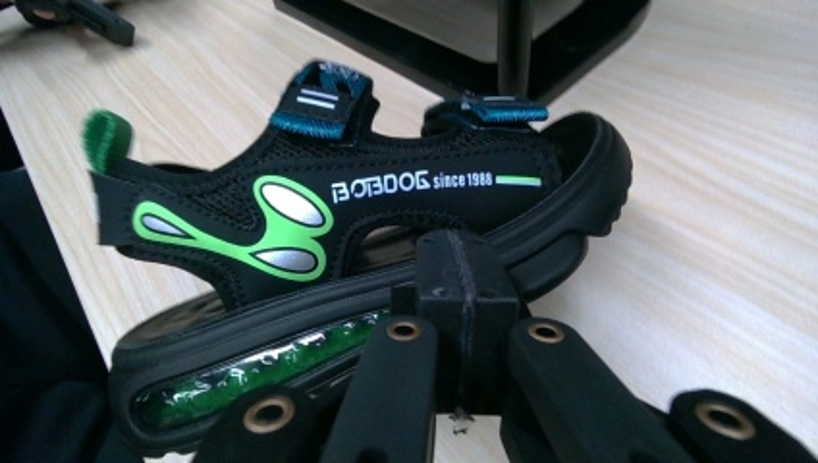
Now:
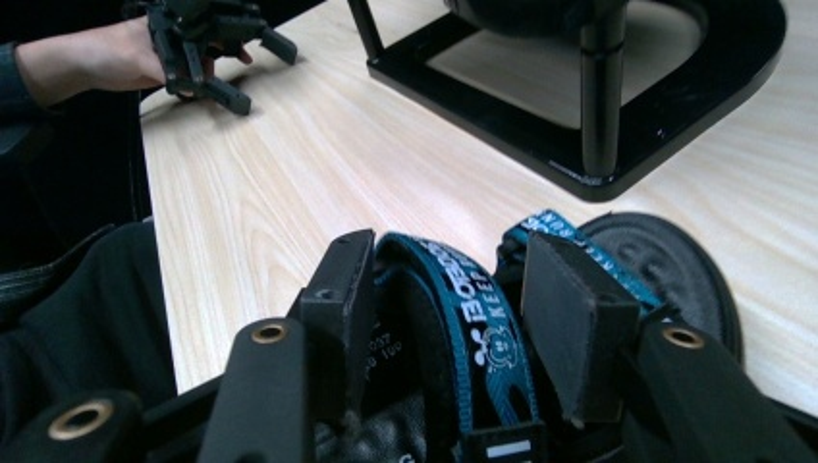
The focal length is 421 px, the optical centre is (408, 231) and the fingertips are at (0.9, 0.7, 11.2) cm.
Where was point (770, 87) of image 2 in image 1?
[644, 32]
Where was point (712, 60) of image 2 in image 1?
[600, 5]
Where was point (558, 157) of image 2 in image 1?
[475, 88]
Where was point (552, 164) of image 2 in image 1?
[469, 94]
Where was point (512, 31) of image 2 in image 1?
out of view
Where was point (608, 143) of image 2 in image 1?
[521, 71]
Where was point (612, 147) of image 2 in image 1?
[524, 75]
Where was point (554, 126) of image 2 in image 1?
[471, 60]
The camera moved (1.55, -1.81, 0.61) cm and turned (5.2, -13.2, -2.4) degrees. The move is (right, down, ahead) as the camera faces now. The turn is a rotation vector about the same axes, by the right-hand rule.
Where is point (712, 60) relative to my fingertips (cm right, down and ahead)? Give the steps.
Match in image 1: (600, 5)
Lens distortion: small
Without the rotation = (600, 5) rotated by (-5.2, 13.2, 2.4) degrees = (731, 34)
Parallax in y = 34 - 60 = -26 px
Pixels from centre = 34 - 231 = -197 px
Depth = (focal length × move down - pixels from centre × move ahead) / parallax = (421 × (-1.81) - (-197) × 0.61) / (-26) = (-762.01 - (-120.17)) / (-26) = -641.84 / (-26) = 24.7 cm
Right of the camera ≈ 18.1 cm
Down from the camera ≈ -10.1 cm
From the fingertips = (right, down, depth) - fingertips = (18.1, -10.1, 24.7) - (0.9, 0.7, 11.2) = (17.2, -10.8, 13.5) cm
Between the fingers? no
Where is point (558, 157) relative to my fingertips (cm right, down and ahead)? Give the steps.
Match in image 1: (475, 88)
Lens distortion: small
Without the rotation = (475, 88) rotated by (-5.2, 13.2, 2.4) degrees = (582, 127)
Parallax in y = 127 - 157 = -30 px
Pixels from centre = 127 - 231 = -104 px
Depth = (focal length × move down - pixels from centre × move ahead) / parallax = (421 × (-1.81) - (-104) × 0.61) / (-30) = (-762.01 - (-63.44)) / (-30) = -698.57 / (-30) = 23.3 cm
Right of the camera = (x - centre x) × depth / focal length = (558 - 408) × 23.3 / 421 = 8.3 cm
Down from the camera = (y - centre y) × depth / focal length = (157 - 231) × 23.3 / 421 = -4.1 cm
From the fingertips = (right, down, depth) - fingertips = (8.3, -4.1, 23.3) - (0.9, 0.7, 11.2) = (7.4, -4.8, 12.1) cm
Between the fingers? no
